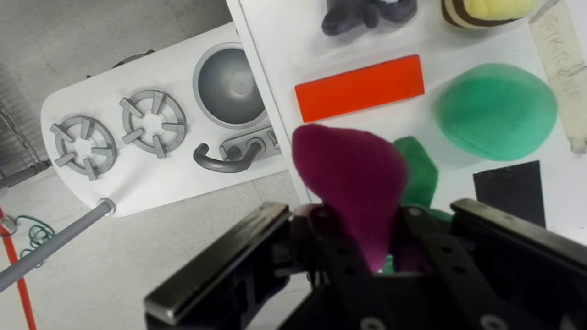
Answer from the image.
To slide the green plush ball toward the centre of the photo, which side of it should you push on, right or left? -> right
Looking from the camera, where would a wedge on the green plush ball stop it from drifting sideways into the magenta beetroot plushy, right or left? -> left
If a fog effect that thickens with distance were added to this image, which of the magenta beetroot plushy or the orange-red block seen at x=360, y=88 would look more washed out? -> the orange-red block
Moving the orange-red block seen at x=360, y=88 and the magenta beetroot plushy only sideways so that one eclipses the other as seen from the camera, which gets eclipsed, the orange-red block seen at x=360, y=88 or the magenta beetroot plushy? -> the orange-red block
